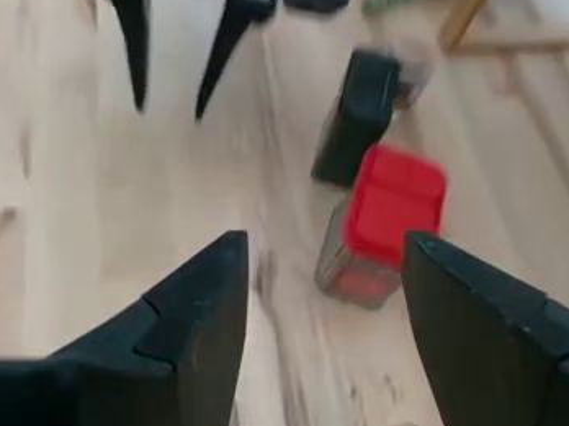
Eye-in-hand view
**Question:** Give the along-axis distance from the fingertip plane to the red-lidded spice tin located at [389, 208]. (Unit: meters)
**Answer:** Approx. 0.153 meters.

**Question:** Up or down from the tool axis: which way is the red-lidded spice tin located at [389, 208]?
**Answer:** Down.

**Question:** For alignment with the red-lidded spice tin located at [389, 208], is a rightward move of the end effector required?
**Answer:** Yep

